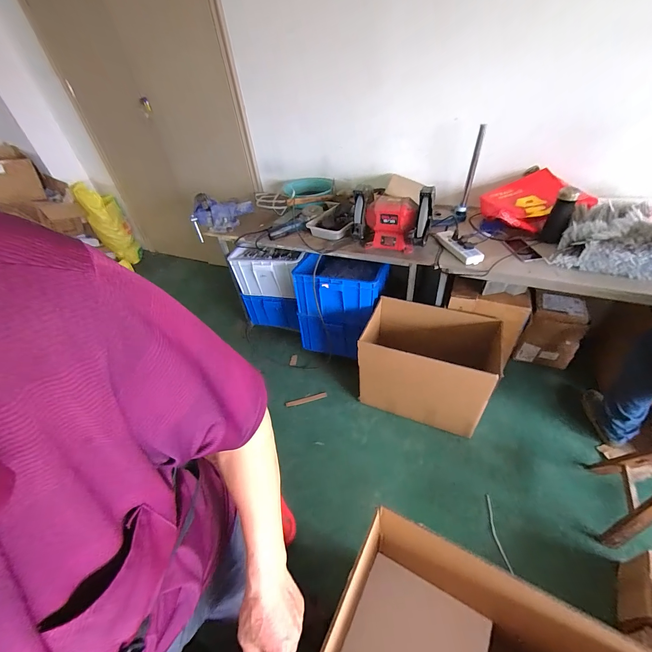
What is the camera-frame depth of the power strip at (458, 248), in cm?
115.0
